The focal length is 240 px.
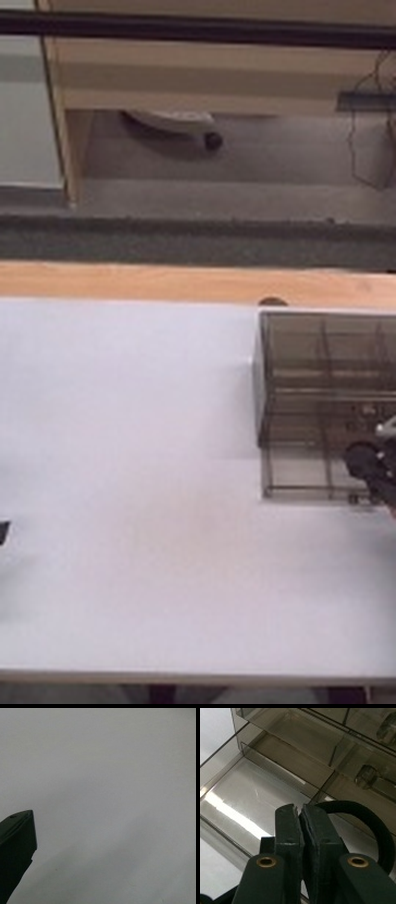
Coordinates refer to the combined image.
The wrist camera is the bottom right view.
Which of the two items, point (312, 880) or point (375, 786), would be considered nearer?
point (312, 880)

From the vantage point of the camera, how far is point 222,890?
0.478 feet

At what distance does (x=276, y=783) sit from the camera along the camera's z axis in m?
0.188

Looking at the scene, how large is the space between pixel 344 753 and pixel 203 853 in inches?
4.37

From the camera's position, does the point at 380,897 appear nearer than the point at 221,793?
Yes

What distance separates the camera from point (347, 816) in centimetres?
17.3

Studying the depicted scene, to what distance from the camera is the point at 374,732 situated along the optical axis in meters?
0.115

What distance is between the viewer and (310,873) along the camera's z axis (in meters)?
0.080

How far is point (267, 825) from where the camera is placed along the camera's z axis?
170mm

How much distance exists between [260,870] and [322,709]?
0.093 metres

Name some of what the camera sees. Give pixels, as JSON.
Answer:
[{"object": "thin black band", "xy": [368, 821]}]

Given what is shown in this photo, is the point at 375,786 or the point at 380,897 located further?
the point at 375,786

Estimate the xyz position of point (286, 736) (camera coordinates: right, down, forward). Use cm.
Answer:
(-0.8, -4.5, 15.4)

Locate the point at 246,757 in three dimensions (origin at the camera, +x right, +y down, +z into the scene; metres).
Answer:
(-0.044, -0.041, 0.195)

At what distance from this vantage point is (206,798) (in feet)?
0.578

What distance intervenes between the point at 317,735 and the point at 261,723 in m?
0.044

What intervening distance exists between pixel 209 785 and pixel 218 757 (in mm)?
25

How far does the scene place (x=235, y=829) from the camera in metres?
0.166
